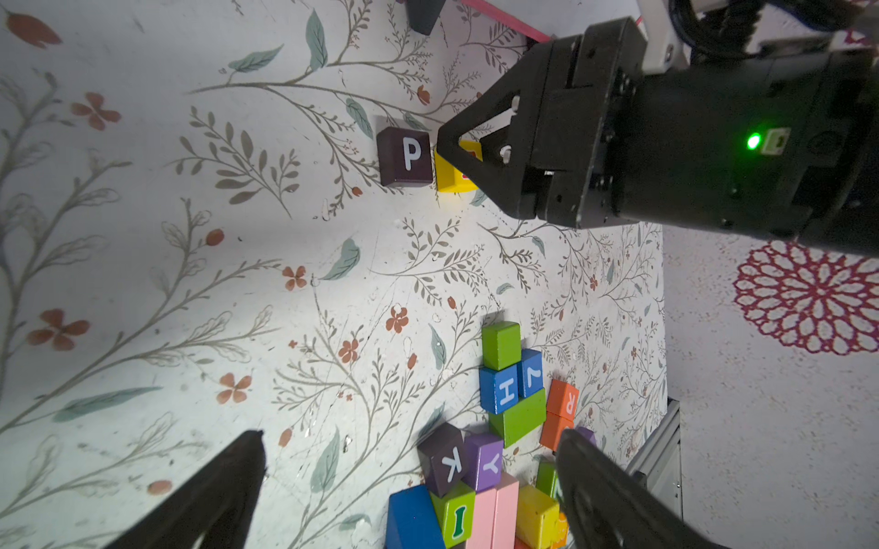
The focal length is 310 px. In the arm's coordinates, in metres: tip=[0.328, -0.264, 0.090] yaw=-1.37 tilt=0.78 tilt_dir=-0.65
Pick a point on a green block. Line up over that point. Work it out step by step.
Green block: at (523, 418)
Going straight down, the gripper lands at: (324, 371)
Error right in the image: about 0.163 m
Error up in the image: about -0.062 m
Image right, in the arm's axes = (cos(yaw), sin(yaw)) = (cos(-1.37), sin(-1.37)) = (0.199, -0.980)
Image up, in the arm's axes = (-sin(yaw), cos(yaw)) = (0.980, 0.199)
Move = error right * image right + error up * image up = 0.163 * (0.199, -0.980) + (-0.062) * (0.980, 0.199) = (-0.028, -0.172) m
Goal = tip + move = (0.328, -0.264) + (-0.028, -0.172) = (0.300, -0.436) m
Length of the move = sqrt((-0.028)^2 + (-0.172)^2) = 0.174 m
Lined up before moving (within 0.02 m)? 0.174 >= 0.02, so no
